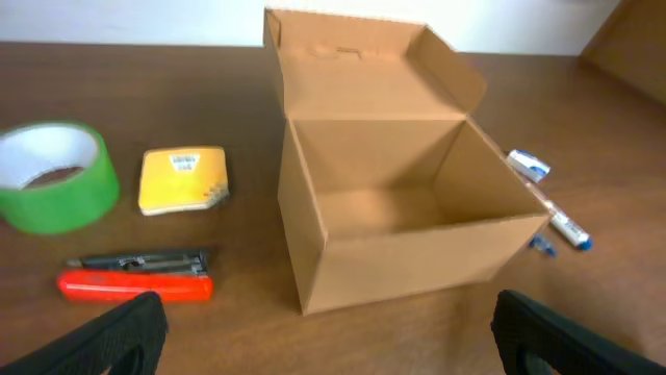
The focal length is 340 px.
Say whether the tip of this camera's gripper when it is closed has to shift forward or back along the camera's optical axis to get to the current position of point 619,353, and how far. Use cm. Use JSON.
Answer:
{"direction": "back", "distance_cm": 3.5}

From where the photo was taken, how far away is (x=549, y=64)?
2.655 feet

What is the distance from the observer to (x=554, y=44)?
84.2 cm

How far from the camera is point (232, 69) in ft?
1.69

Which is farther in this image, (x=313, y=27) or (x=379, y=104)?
(x=313, y=27)

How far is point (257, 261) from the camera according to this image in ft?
0.99

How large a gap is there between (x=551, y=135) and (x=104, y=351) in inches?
25.77

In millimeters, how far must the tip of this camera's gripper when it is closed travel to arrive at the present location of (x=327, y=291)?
164

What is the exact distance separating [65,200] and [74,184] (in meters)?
0.01

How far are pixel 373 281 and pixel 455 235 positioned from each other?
7.1 cm

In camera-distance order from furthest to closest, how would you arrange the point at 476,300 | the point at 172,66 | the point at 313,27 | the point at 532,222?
the point at 172,66, the point at 313,27, the point at 476,300, the point at 532,222

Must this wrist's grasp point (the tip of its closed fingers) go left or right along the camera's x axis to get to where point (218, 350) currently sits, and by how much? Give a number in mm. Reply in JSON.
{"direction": "left", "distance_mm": 84}

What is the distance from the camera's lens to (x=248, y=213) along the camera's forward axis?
1.101 feet

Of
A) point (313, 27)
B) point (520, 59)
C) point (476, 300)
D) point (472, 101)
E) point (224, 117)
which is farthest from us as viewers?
point (520, 59)

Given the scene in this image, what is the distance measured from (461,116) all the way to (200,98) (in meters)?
0.33

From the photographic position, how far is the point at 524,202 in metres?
0.28

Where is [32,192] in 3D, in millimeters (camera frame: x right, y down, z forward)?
(-225, 3, 250)

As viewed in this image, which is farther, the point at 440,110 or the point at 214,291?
the point at 440,110

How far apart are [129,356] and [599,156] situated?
2.232 feet

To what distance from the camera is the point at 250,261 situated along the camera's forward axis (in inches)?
11.78

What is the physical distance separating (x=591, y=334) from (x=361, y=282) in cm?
19.7

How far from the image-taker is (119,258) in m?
0.26

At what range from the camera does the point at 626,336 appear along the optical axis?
321 millimetres

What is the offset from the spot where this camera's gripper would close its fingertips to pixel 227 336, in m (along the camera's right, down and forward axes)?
(-0.079, 0.078, 0.158)

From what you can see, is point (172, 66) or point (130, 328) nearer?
point (130, 328)

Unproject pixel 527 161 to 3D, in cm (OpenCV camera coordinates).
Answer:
(26.8, -3.6, 46.5)

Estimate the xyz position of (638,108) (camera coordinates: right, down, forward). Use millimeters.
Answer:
(657, -171, 721)
